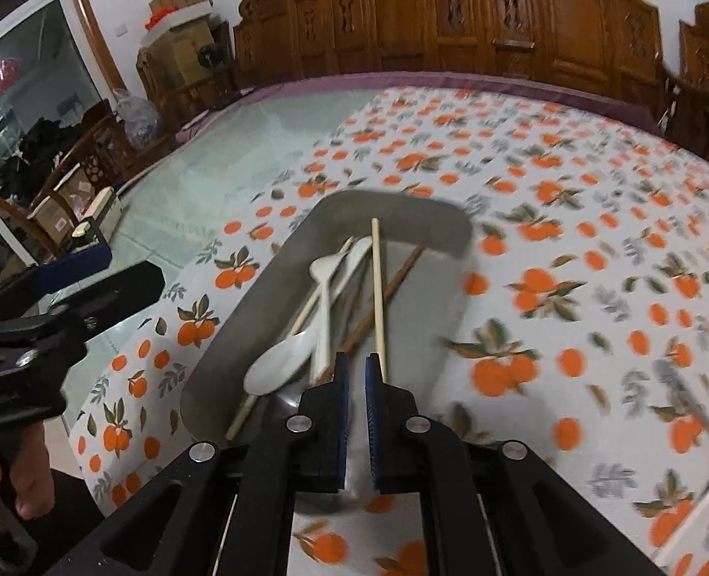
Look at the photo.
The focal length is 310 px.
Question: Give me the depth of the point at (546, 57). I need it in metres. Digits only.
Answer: 0.703

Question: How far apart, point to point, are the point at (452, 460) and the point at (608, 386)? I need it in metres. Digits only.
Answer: 0.168

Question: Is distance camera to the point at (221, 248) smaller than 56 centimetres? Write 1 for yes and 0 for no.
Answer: 1

